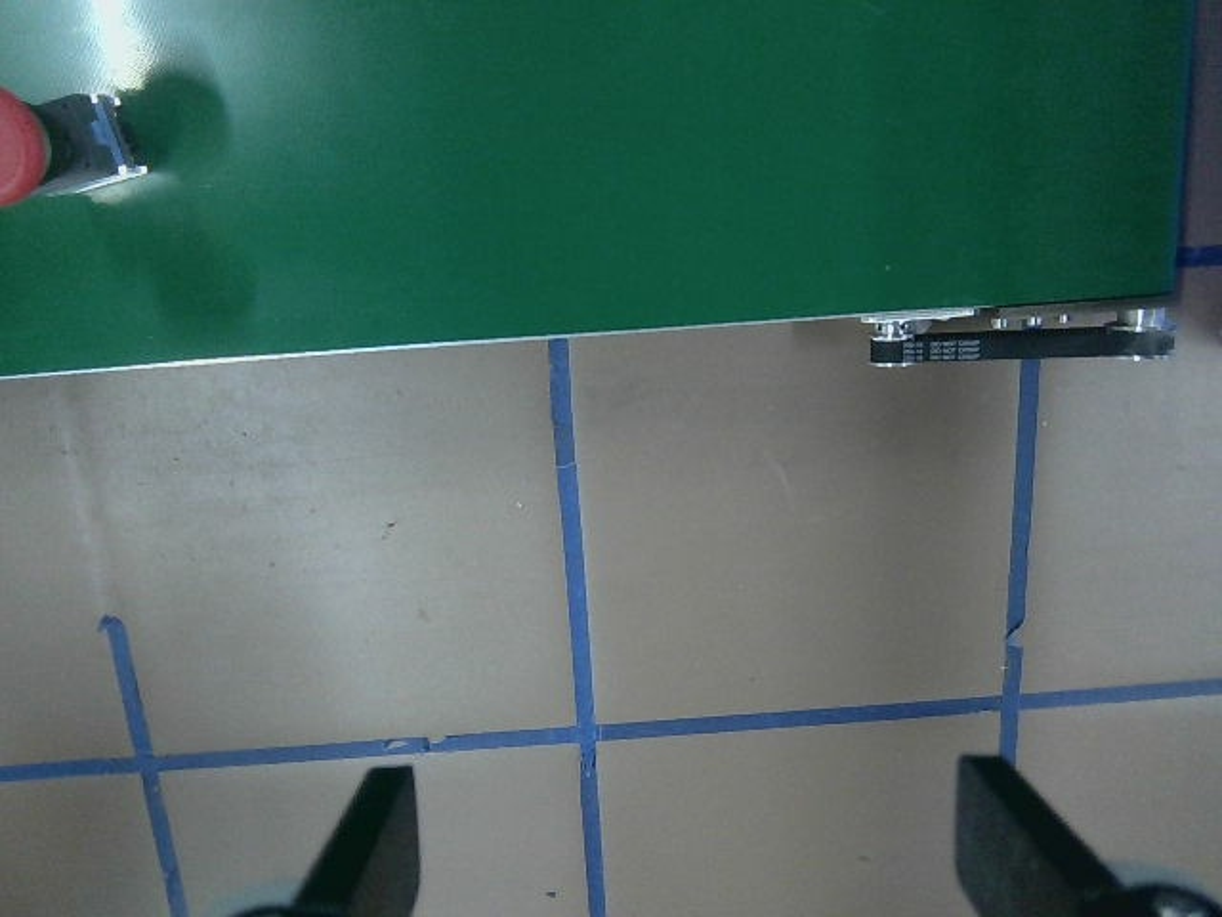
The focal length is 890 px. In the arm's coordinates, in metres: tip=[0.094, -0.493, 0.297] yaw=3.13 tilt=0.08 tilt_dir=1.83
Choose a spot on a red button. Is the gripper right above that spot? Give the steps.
Red button: pixel (23, 138)
Spot straight below the gripper: (627, 464)
Gap right in the picture: about -0.199 m
Gap up in the picture: about 0.142 m
Picture right, in the arm's axes = (cos(yaw), sin(yaw)) = (cos(3.13), sin(3.13)) = (-1.000, 0.012)
Picture up, in the arm's axes = (-sin(yaw), cos(yaw)) = (-0.012, -1.000)
Move = gap right * picture right + gap up * picture up = -0.199 * (-1.000, 0.012) + 0.142 * (-0.012, -1.000) = (0.197, -0.144) m
Goal = tip + move = (0.094, -0.493) + (0.197, -0.144) = (0.291, -0.637) m
Distance to move = sqrt(0.197^2 + (-0.144)^2) = 0.244 m
Lined up (within 0.02 m)? 0.244 >= 0.02, so no
